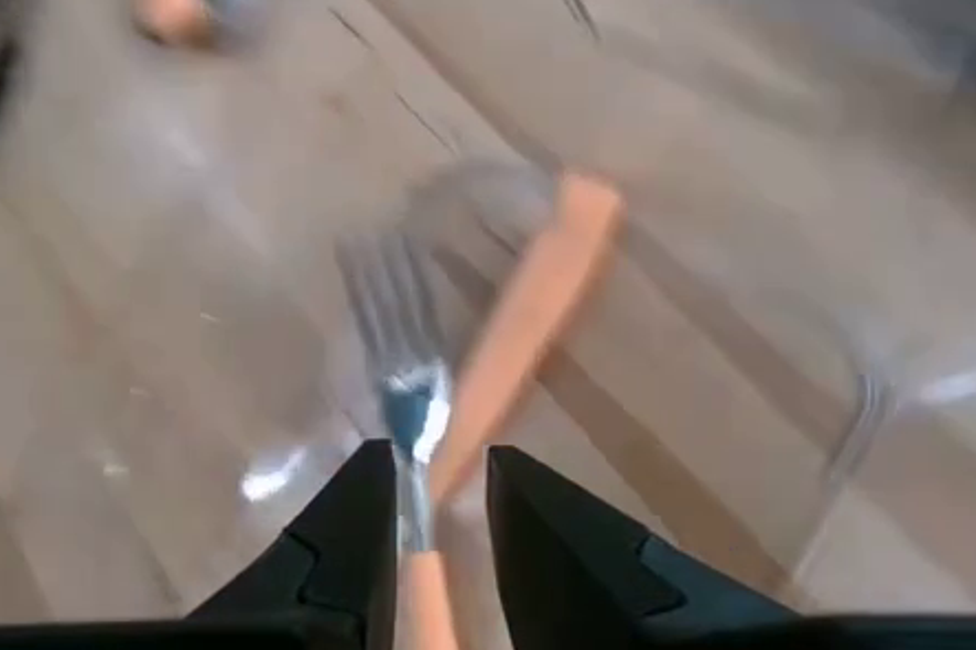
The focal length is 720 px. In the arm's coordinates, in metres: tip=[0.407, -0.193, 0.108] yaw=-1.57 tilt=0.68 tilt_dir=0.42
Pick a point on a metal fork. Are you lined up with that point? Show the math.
Metal fork: at (380, 261)
Going straight down, the gripper lands at: (542, 498)
Error right in the picture ≈ -0.047 m
Error up in the picture ≈ 0.076 m
Picture right, in the arm's axes = (cos(yaw), sin(yaw)) = (cos(-1.57), sin(-1.57)) = (0.001, -1.000)
Picture up, in the arm's axes = (-sin(yaw), cos(yaw)) = (1.000, 0.001)
Move = error right × picture right + error up × picture up = -0.047 × (0.001, -1.000) + 0.076 × (1.000, 0.001) = (0.076, 0.047) m
Goal = tip + move = (0.407, -0.193) + (0.076, 0.047) = (0.483, -0.146) m
Length of the move = √(0.076² + 0.047²) = 0.089 m
Lined up (within 0.02 m)? 0.089 ≥ 0.02, so no
